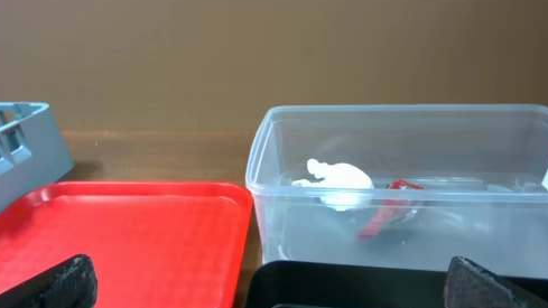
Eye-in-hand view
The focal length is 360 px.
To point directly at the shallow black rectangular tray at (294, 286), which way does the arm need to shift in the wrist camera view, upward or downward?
Down.
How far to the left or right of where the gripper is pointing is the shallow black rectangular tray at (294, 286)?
1.9 cm right.
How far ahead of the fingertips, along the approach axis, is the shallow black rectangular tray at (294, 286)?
Approx. 15.0 cm.
